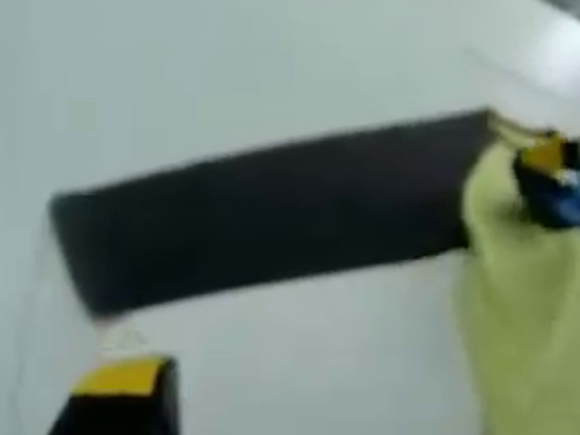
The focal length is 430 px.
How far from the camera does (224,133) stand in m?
0.336

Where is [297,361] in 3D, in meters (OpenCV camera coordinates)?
(0.001, 0.087, 0.251)

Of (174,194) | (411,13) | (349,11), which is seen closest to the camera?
(174,194)

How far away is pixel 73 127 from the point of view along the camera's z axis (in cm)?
29.5

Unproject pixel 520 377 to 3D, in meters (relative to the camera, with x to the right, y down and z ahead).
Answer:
(0.165, 0.126, 0.272)

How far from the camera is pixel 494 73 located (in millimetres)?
564

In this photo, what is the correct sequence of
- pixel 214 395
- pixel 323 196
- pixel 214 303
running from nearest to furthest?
pixel 214 395, pixel 214 303, pixel 323 196

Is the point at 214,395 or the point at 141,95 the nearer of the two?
the point at 214,395

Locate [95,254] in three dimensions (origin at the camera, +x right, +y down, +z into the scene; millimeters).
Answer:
(-124, 25, 249)

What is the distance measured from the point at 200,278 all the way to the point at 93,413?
17.8cm

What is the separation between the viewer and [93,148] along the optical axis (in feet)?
0.956

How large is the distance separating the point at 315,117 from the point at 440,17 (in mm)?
403

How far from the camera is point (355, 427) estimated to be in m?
0.234

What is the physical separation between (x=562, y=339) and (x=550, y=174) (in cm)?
14.7

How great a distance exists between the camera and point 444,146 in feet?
1.352

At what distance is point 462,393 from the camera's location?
263mm

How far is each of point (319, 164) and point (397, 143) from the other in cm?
9.3

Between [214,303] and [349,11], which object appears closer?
[214,303]

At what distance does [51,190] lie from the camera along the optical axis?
0.262 metres

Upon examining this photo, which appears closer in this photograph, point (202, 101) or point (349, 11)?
point (202, 101)

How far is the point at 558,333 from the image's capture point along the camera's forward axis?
0.305 meters

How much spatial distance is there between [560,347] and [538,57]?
0.638 meters

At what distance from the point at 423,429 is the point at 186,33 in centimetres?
39.9
